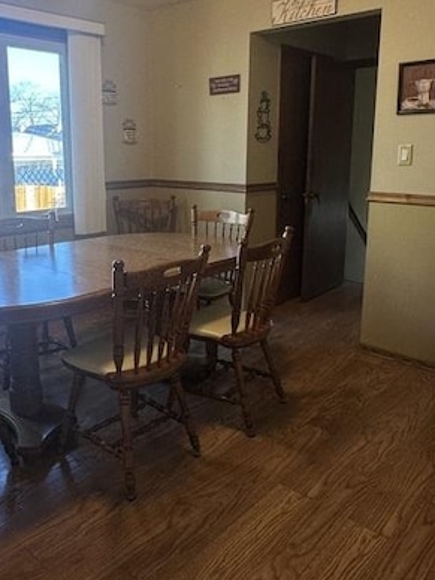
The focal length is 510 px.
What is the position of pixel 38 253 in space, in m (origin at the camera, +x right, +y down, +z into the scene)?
(-0.93, -0.20, 2.54)

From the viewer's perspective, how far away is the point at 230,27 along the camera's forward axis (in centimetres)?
356

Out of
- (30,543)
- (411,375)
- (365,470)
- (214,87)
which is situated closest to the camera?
(30,543)

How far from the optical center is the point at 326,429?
241 centimetres

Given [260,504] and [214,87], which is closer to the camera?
[260,504]

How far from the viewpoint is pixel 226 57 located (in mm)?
3624

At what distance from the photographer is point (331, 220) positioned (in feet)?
14.7

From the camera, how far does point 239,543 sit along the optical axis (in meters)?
1.74

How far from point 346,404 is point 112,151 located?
2.57m

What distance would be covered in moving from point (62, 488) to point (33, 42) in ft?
9.43

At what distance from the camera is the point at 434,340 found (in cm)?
308

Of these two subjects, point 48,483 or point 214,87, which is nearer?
point 48,483

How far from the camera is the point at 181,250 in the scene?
2636mm

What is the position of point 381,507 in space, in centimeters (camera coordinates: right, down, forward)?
(56, 75, 193)

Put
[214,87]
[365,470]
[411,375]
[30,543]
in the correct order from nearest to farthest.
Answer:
[30,543], [365,470], [411,375], [214,87]

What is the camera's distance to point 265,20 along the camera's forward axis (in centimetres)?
339

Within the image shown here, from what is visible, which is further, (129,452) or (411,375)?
(411,375)

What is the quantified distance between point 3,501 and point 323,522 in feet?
3.70

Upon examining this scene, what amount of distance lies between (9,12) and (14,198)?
1195mm

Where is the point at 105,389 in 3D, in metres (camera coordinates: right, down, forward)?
(-0.61, 0.51, 2.74)

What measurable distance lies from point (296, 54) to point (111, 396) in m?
2.89

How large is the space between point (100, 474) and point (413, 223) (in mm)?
2187

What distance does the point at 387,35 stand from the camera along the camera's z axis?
290 centimetres
